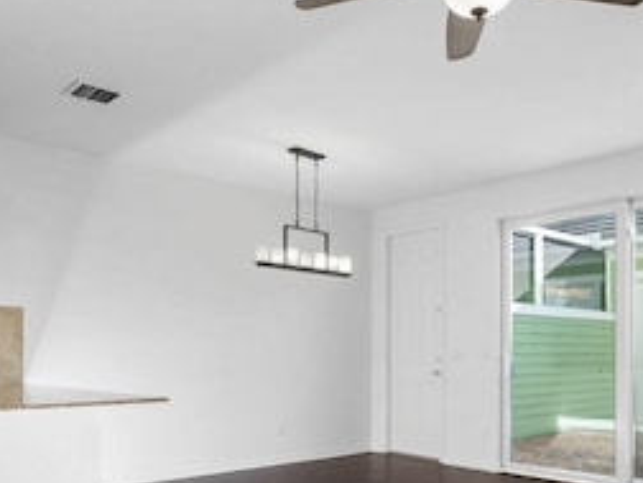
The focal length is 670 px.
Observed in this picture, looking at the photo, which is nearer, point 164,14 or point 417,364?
point 164,14

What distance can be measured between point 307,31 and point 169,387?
3.58 metres

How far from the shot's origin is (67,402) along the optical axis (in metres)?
3.12

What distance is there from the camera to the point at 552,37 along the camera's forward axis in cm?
347

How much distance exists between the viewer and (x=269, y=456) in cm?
642

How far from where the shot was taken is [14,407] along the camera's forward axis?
2995mm

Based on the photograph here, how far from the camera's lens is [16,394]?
3.70 meters

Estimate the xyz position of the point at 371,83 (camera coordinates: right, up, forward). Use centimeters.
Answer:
(31, 89, 411)

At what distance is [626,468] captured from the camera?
198 inches

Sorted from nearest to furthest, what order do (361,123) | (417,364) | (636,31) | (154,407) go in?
(636,31)
(361,123)
(154,407)
(417,364)

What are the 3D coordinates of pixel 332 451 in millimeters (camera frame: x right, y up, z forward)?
(136, -2248, 6908)

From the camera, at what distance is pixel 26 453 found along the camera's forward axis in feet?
10.0

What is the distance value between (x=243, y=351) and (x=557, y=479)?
10.2ft

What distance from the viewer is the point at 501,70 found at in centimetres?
390

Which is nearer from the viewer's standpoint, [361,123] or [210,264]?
[361,123]

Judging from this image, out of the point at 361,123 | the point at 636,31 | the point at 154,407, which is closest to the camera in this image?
the point at 636,31

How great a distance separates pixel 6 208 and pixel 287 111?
231 centimetres

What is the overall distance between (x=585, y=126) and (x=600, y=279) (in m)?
1.45

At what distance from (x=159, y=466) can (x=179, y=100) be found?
10.2ft

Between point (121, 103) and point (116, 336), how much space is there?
6.69ft

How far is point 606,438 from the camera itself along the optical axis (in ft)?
17.3

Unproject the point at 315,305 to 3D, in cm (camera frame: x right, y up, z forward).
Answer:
(-4, -71, 705)
